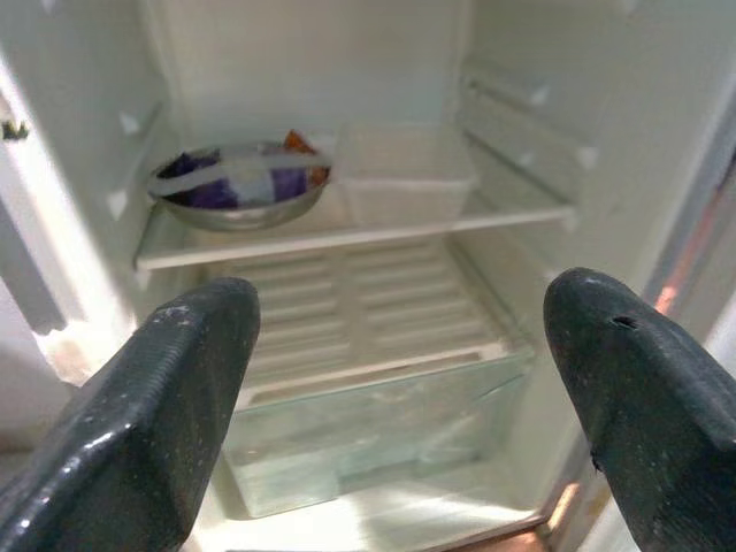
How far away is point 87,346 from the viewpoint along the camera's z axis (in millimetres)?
275

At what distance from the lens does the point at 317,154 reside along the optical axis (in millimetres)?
443

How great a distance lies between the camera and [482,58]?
536 mm

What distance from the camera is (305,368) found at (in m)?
0.47

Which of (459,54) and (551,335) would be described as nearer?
(551,335)

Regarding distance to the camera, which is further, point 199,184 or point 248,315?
point 199,184

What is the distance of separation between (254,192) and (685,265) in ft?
1.07

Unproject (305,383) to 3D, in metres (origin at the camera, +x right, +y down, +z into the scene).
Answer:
(-0.063, 0.105, 0.458)

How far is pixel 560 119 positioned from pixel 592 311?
403 mm

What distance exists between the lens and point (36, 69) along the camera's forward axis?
0.24m

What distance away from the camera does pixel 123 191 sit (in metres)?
0.35

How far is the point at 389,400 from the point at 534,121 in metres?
0.32

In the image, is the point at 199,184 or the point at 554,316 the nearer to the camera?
the point at 554,316

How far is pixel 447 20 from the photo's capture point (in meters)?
0.54

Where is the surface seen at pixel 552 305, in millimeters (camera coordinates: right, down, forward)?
(37, 6, 96)

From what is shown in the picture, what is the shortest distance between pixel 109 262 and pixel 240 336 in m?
0.26

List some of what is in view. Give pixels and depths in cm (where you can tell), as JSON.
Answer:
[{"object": "ribbed white cover", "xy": [355, 312], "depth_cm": 53.3}, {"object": "metal bowl", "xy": [235, 189], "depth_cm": 39.3}, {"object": "clear drawer", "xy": [368, 442]}]

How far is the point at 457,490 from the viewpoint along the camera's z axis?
1.979ft
